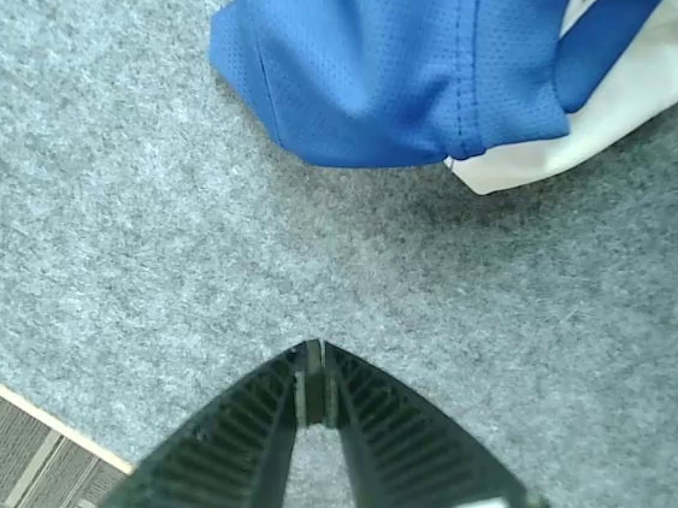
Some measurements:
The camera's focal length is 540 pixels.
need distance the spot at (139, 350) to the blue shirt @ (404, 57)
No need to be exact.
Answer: I get 6 in.
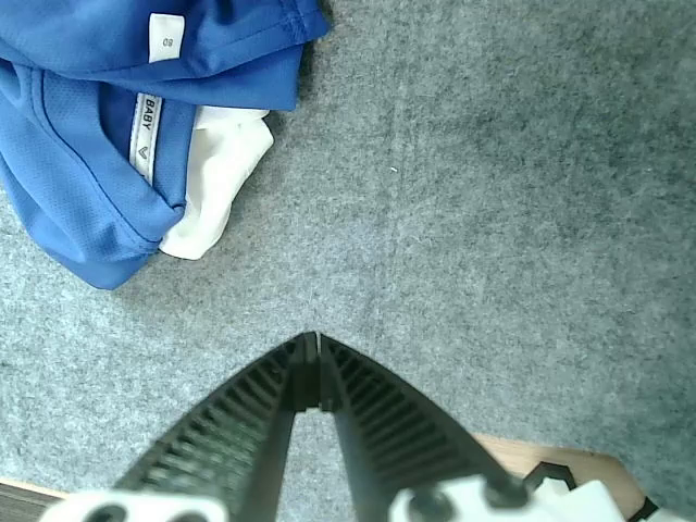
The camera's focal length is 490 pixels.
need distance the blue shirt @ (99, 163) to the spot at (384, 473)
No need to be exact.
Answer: I get 7 in.
